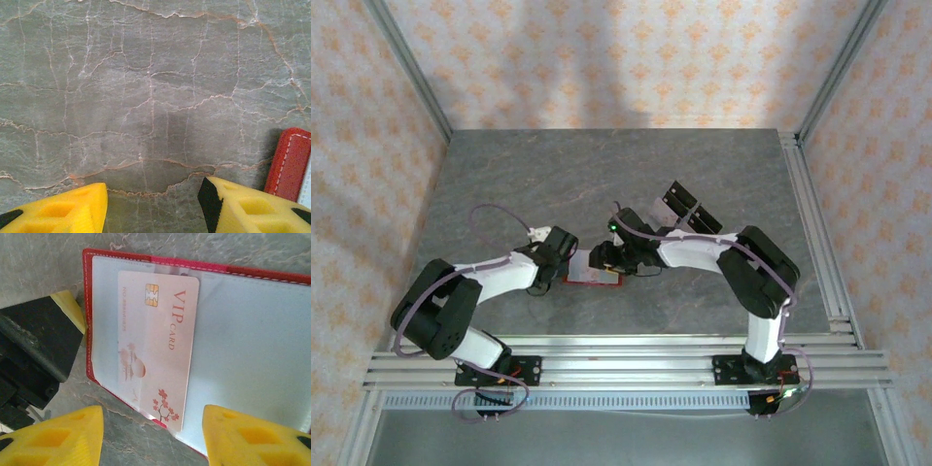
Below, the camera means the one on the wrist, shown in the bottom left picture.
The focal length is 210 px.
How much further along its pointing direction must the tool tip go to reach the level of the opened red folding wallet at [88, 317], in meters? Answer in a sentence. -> Measured along the approach axis, the fingertips are short of the opened red folding wallet at [88, 317] by 0.088 m.
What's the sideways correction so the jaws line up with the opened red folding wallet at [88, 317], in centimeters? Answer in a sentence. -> Seen from the wrist camera, the opened red folding wallet at [88, 317] is offset from the fingertips by 5.1 cm left.
